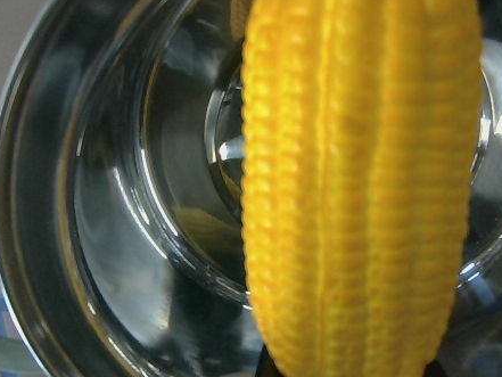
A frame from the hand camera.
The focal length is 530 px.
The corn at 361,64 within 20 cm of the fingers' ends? Yes
